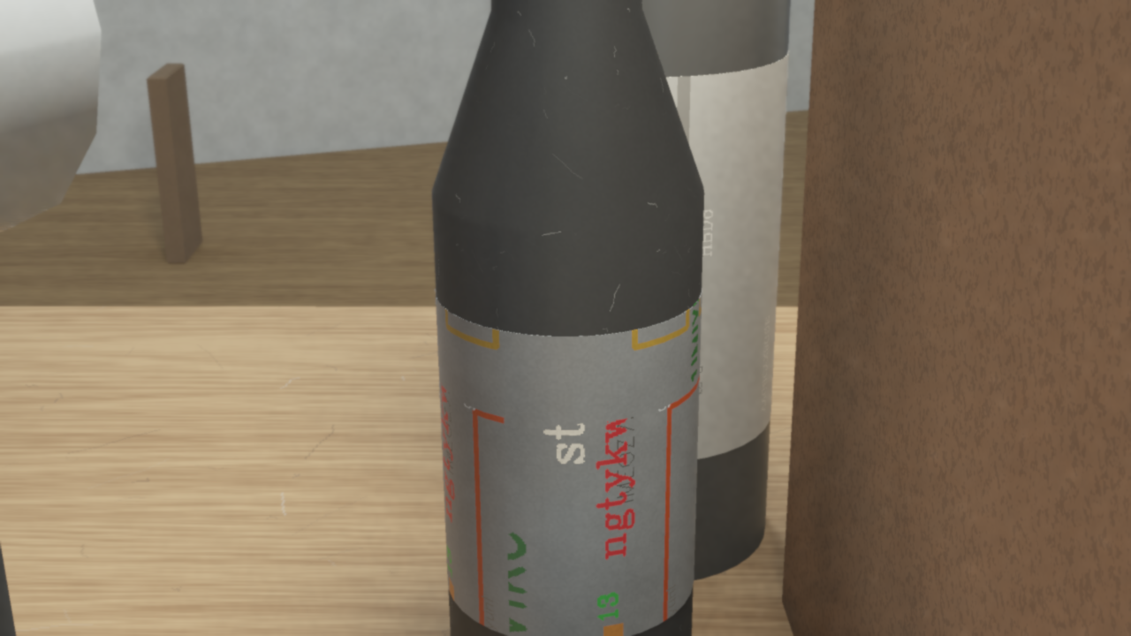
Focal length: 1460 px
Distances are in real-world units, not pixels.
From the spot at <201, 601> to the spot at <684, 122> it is 19 centimetres.
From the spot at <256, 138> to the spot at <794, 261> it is 155 centimetres.
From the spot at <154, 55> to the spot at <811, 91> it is 355 centimetres.
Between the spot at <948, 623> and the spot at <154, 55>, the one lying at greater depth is the spot at <154, 55>.
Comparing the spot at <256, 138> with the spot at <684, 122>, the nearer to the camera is the spot at <684, 122>.
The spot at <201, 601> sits 42 centimetres from the camera.
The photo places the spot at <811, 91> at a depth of 36 centimetres.
